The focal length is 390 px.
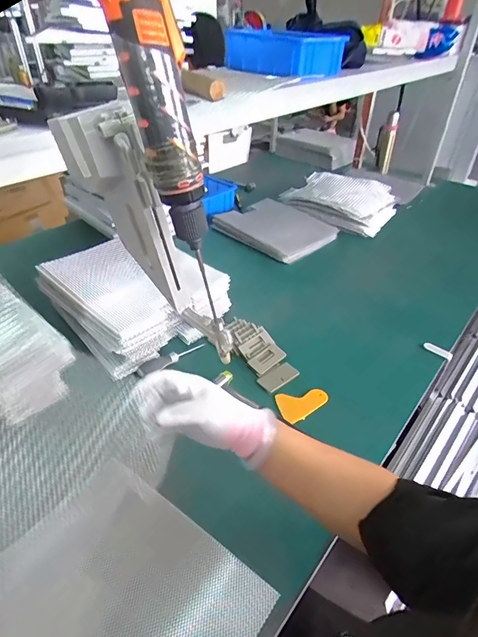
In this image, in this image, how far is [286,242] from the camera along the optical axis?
1.328 m

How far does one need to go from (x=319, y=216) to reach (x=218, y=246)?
14.24 inches

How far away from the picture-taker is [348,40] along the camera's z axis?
2.895 ft

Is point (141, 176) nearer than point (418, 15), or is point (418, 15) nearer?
point (141, 176)

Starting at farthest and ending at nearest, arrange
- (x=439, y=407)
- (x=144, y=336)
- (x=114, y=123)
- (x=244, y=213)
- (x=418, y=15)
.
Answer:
(x=418, y=15) → (x=244, y=213) → (x=439, y=407) → (x=144, y=336) → (x=114, y=123)

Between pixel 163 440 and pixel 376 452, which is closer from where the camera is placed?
pixel 163 440

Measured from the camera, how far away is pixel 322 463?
0.455 m

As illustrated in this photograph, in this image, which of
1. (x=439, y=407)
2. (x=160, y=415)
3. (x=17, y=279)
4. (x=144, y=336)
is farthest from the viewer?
(x=17, y=279)

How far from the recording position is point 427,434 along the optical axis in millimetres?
940

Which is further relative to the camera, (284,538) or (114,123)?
(284,538)

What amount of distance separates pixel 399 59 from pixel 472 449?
119.3cm

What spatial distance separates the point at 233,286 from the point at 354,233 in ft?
1.460

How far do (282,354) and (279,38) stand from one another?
25.31 inches

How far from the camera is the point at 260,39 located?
83.1 cm

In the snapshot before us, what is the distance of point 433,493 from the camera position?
41.8cm

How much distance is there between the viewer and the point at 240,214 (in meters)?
1.373

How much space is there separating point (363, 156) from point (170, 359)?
1.519 m

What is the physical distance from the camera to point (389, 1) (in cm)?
153.2

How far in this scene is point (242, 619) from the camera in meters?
0.462

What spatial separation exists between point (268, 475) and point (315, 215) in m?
1.059

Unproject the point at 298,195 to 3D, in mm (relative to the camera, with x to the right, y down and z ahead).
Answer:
(211, -430, 1372)

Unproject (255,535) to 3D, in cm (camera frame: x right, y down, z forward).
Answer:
(2.2, 28.5, 49.5)

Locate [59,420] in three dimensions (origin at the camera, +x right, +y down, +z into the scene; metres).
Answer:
(-0.334, 0.190, 0.712)
